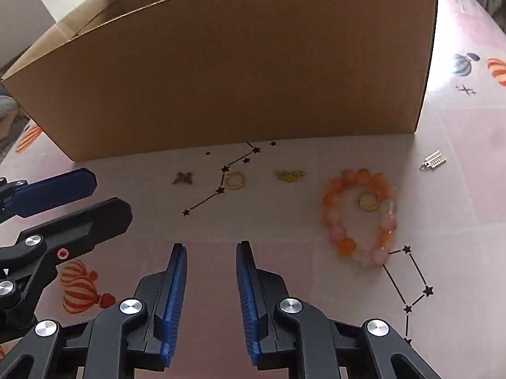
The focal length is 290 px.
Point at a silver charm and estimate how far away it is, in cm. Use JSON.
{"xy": [435, 160], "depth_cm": 13.6}
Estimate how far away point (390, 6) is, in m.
0.086
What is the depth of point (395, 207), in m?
0.132
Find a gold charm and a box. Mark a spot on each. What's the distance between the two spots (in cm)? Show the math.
Gold charm: at (290, 175), depth ≈ 16.7 cm
Box: at (253, 65), depth ≈ 13.3 cm
Gap in the image plane ≈ 6.0 cm
Depth gap = 16.7 − 13.3 = 3.4 cm
Distance = √(gap in the image plane² + depth gap²) = √(6.0² + 3.4²) = 6.9 cm
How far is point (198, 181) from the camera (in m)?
0.189
